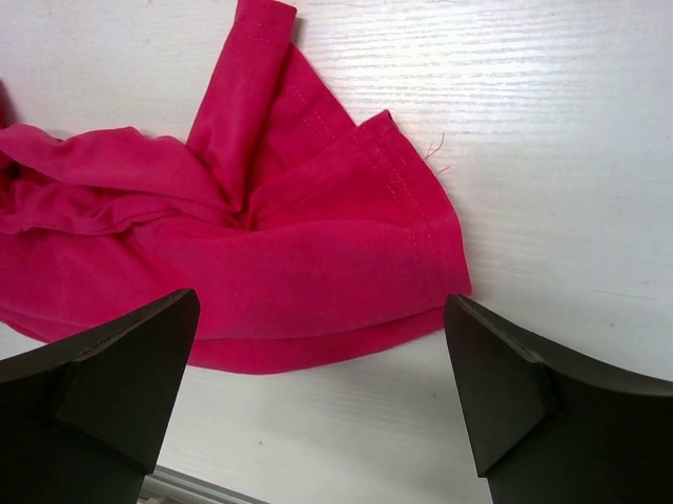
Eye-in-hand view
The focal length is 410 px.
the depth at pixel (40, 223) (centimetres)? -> 25.4
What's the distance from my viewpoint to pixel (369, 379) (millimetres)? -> 225
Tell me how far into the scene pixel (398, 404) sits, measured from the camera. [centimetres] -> 22.1
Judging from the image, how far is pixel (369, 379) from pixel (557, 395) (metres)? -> 0.156
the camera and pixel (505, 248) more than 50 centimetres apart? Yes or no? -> no
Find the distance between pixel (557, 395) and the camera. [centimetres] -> 7.6
